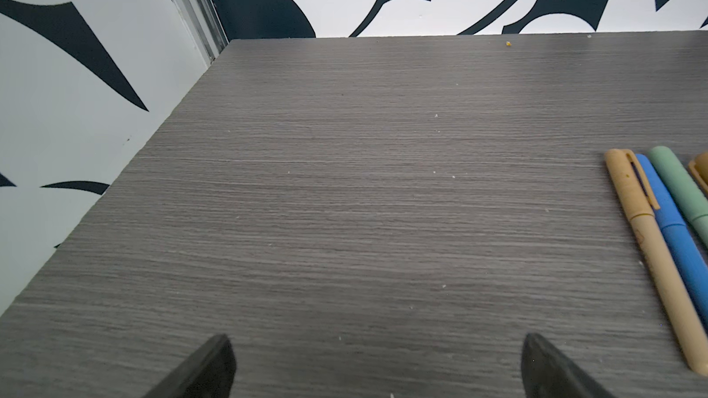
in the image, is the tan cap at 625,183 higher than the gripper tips Yes
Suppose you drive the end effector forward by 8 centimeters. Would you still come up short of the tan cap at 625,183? Yes
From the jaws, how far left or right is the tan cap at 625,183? Right: 17.3 centimeters
